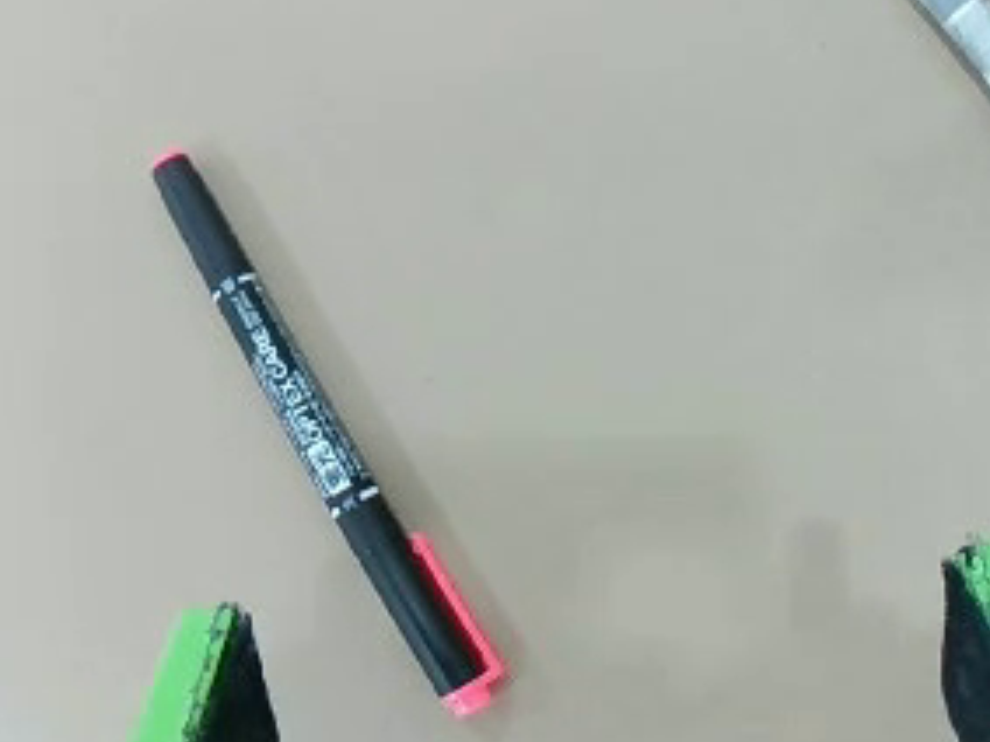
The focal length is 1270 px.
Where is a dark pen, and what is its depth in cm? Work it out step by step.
Location: (320, 428)
Edge pixels: (155, 170), (486, 706)
Size in the image = sqrt((486 - 155)^2 + (706 - 170)^2) = 630 px
Real size: about 13.0 cm
Distance from the camera = focal length * real size / size in the image = 1270 * 13.0 / 630 = 26.2 cm
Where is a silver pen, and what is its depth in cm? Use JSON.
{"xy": [949, 5], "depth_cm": 23.8}
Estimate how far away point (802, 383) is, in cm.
24.2
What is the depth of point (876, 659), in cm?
23.3
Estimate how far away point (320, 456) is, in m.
0.247
